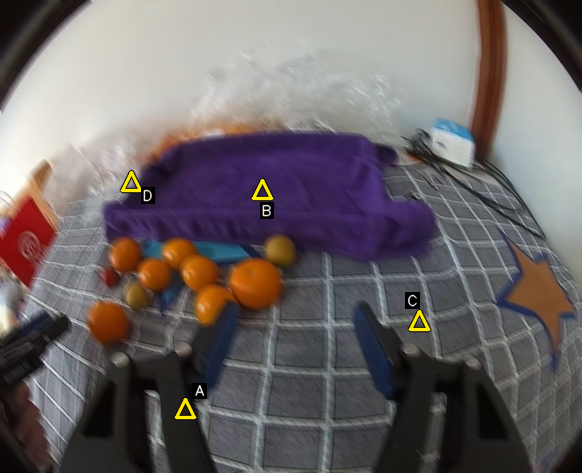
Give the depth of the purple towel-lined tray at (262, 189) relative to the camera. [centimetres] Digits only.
27.0
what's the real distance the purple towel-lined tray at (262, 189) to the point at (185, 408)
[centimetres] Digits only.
25.4
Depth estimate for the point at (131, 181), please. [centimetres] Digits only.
31.4
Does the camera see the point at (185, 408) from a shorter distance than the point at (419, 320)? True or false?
true
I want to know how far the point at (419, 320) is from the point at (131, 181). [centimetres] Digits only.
46.5
